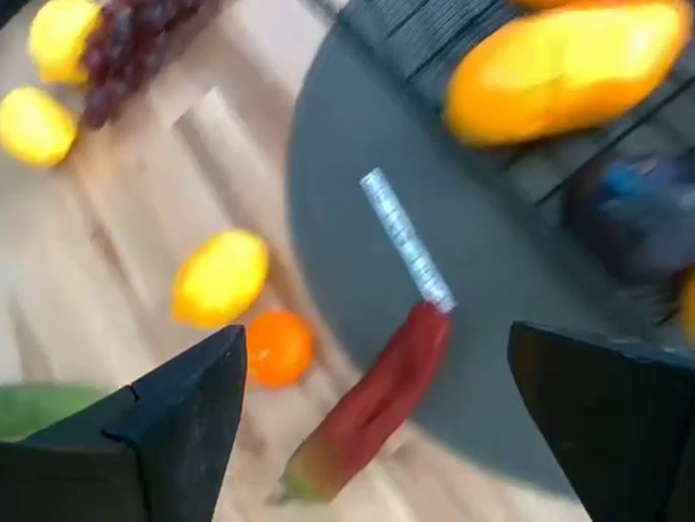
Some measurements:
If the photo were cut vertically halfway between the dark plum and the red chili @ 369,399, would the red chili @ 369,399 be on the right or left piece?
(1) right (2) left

(2) left

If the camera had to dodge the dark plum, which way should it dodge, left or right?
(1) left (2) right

(1) left

